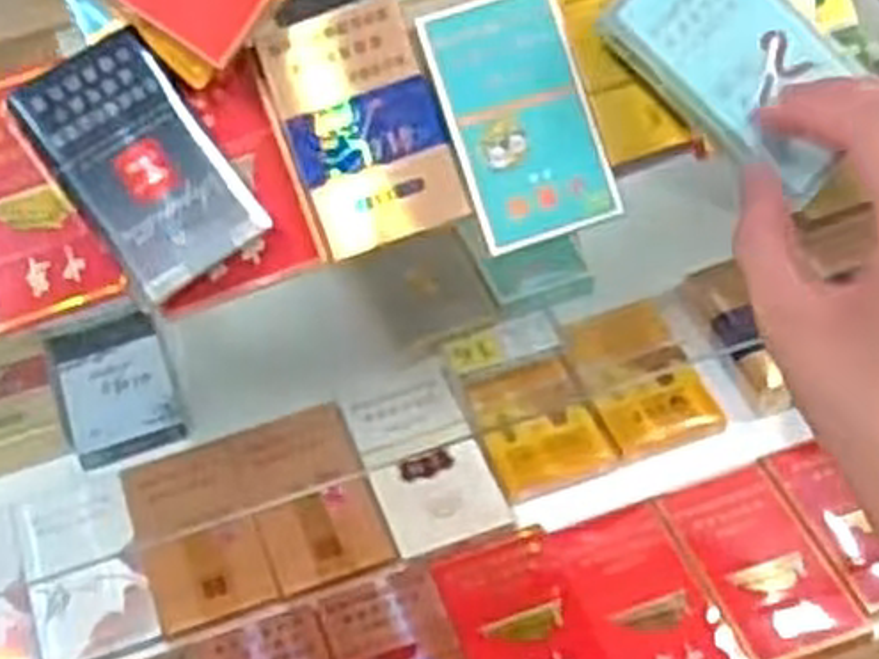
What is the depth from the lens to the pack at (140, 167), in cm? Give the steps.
Edges: (56, 64), (210, 276)
Physical size across the view ≈ 9.1 cm
Size in the image = √((210 − 56)² + (276 − 64)²) = 262 px
Focal length ≈ 1280 px
Distance from the camera = focal length × physical size / size in the image = 1280 × 9.1 / 262 = 44.5 cm
